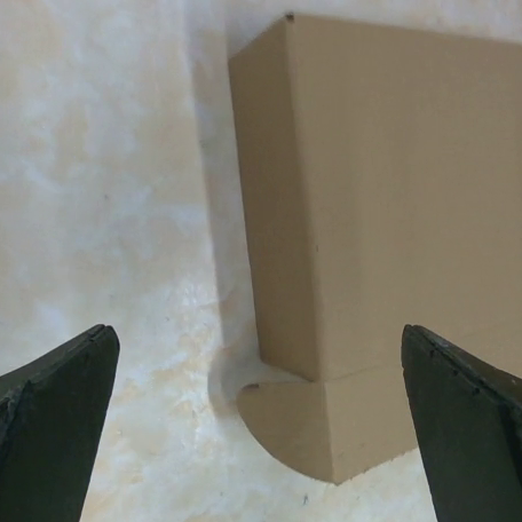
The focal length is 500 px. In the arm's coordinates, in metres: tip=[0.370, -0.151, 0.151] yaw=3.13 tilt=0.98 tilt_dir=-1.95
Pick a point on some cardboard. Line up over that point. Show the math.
Cardboard: at (409, 134)
Where the gripper would land: (140, 314)
Error right in the picture: about 0.133 m
Error up in the picture: about 0.101 m
Picture right, in the arm's axes = (cos(yaw), sin(yaw)) = (cos(3.13), sin(3.13)) = (-1.000, 0.012)
Picture up, in the arm's axes = (-sin(yaw), cos(yaw)) = (-0.012, -1.000)
Move = error right * picture right + error up * picture up = 0.133 * (-1.000, 0.012) + 0.101 * (-0.012, -1.000) = (-0.134, -0.099) m
Target = tip + move = (0.370, -0.151) + (-0.134, -0.099) = (0.236, -0.250) m
Length of the move = sqrt((-0.134)^2 + (-0.099)^2) = 0.167 m
Lined up to begin with (within 0.02 m)? 0.167 >= 0.02, so no
